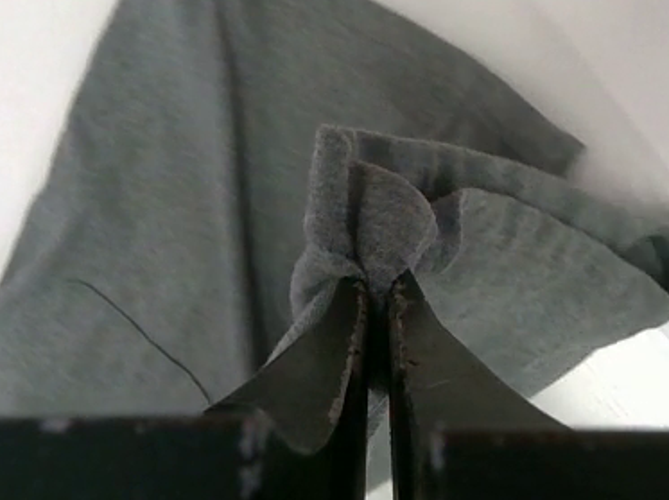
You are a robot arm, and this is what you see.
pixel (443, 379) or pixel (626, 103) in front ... pixel (443, 379)
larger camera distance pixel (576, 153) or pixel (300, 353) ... pixel (576, 153)
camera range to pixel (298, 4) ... 349 millimeters
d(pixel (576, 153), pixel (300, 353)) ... 231 millimeters
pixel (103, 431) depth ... 39 millimeters
